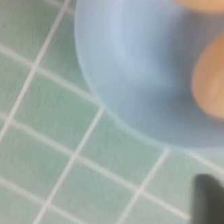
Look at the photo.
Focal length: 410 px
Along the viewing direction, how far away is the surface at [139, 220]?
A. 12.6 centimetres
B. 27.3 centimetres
B. 27.3 centimetres
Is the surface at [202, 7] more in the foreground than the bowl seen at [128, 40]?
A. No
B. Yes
B. Yes
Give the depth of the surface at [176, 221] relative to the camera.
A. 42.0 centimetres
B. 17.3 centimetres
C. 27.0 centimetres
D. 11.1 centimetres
C. 27.0 centimetres
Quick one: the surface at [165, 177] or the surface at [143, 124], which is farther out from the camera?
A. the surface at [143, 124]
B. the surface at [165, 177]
B. the surface at [165, 177]
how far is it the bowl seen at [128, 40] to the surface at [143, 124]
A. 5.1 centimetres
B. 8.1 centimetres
A. 5.1 centimetres
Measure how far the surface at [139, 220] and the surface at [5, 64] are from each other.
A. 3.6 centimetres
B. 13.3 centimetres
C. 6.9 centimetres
B. 13.3 centimetres
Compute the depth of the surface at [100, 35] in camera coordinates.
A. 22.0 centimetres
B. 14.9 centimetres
A. 22.0 centimetres
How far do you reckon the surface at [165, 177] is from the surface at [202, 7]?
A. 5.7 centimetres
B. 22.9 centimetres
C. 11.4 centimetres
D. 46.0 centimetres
C. 11.4 centimetres
